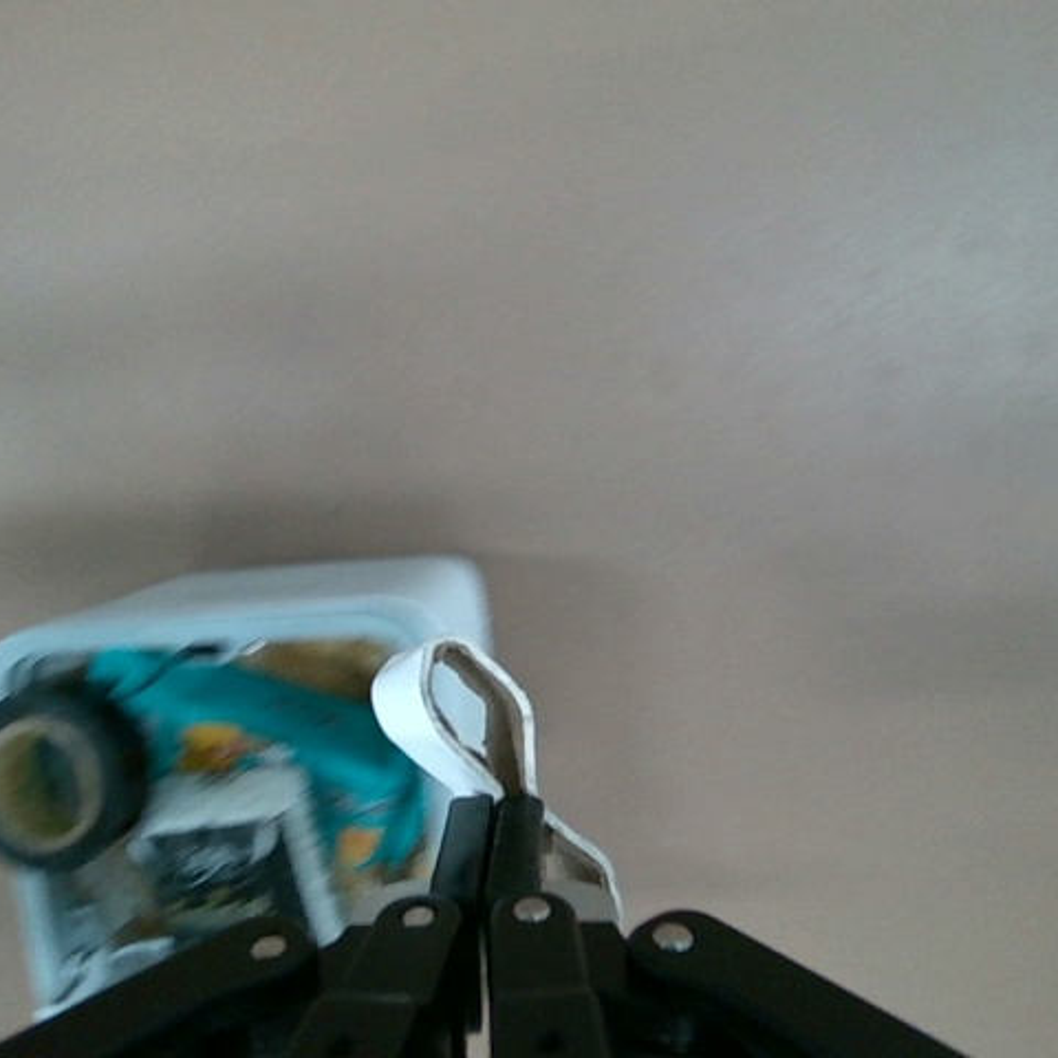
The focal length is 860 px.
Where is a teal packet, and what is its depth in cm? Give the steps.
Position in the image: (210, 717)
Edges: (96, 654), (422, 826)
Span in pixels = √((422 - 96)² + (826 - 654)²) = 369 px
Real span ≈ 12.0 cm
Depth = focal length × real span / span in pixels = 860 × 12.0 / 369 = 28.0 cm
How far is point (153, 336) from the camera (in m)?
0.361
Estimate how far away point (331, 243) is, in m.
0.350
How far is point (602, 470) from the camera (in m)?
0.358
